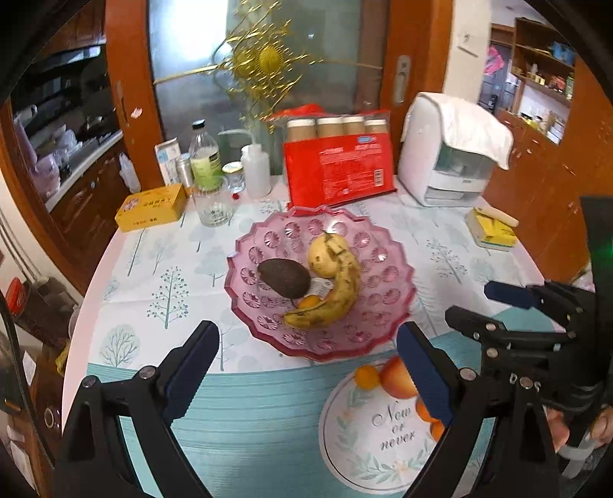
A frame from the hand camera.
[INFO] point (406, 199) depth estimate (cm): 58
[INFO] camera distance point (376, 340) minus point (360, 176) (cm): -24
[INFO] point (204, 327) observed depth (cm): 10
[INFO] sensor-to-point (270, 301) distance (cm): 34
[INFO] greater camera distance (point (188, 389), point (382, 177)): point (382, 177)
